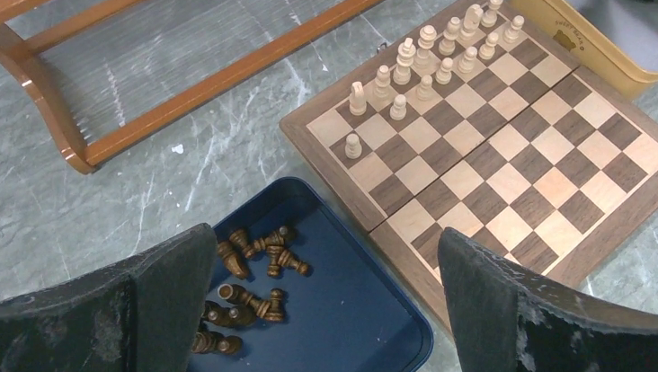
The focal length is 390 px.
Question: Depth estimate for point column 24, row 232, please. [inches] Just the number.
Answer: 15

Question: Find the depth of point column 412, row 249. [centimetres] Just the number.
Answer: 34

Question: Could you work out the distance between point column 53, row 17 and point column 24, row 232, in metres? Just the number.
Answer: 0.27

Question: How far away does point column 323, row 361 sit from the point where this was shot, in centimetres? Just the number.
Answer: 33

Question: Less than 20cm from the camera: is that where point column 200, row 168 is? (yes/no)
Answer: No

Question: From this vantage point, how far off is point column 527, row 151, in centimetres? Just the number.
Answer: 36

